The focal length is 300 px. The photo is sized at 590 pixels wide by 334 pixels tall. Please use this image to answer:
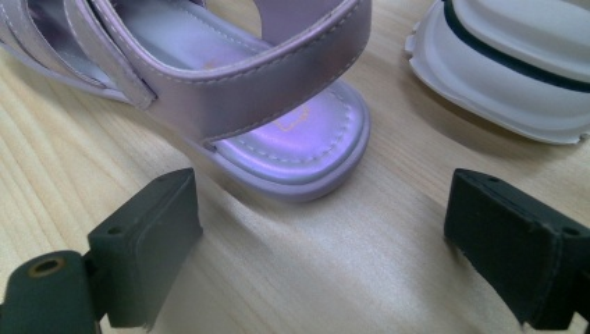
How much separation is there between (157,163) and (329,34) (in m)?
0.082

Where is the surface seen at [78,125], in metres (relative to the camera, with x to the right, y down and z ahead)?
(-0.087, -0.016, 0.121)

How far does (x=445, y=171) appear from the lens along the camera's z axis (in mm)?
111

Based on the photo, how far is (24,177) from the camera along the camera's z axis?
0.110 m

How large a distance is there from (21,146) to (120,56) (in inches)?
3.30

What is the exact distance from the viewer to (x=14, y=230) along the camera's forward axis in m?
0.101

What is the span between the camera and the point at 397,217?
0.337 feet

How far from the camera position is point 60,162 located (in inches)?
4.47

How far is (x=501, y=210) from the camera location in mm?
68

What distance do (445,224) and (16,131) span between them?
166 mm

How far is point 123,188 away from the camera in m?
0.108

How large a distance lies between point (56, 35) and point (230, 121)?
0.098 meters

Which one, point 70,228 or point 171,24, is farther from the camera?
point 171,24

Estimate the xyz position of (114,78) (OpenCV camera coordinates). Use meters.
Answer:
(-0.044, -0.022, 0.074)

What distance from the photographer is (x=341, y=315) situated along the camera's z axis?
8.9 cm

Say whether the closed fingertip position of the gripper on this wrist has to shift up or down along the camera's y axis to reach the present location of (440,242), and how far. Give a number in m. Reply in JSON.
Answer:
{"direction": "down", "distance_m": 0.018}

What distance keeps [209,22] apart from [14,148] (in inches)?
3.61

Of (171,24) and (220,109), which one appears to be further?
(171,24)

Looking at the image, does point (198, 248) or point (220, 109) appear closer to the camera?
point (220, 109)

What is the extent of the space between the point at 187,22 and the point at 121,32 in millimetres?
76

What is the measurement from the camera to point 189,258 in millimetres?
97

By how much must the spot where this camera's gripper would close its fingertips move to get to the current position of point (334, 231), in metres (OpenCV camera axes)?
(0.004, 0.015, -0.012)

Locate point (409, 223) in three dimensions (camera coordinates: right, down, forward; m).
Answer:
(0.039, 0.019, 0.102)

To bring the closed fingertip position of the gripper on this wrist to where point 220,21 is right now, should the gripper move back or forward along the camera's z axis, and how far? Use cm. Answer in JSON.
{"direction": "forward", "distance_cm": 1.9}

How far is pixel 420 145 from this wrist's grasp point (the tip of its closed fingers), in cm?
4.3

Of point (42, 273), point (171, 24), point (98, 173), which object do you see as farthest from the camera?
point (171, 24)

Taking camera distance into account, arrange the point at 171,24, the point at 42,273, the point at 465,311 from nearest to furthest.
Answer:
the point at 42,273, the point at 465,311, the point at 171,24
